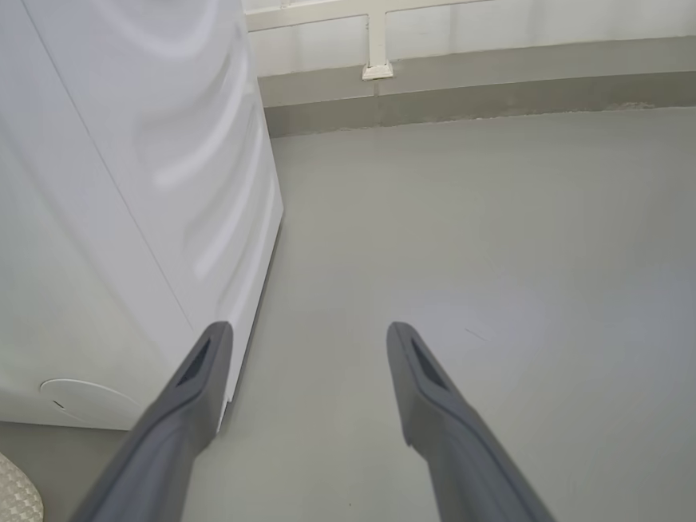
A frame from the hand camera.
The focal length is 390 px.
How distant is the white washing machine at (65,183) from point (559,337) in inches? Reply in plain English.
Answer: Approximately 18.8 inches.
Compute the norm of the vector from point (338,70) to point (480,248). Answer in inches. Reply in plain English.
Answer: It comes to 25.1 inches.
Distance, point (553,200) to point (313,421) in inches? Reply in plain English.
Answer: They're about 19.3 inches apart.
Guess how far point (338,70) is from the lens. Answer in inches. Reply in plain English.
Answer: Estimated at 38.2 inches.
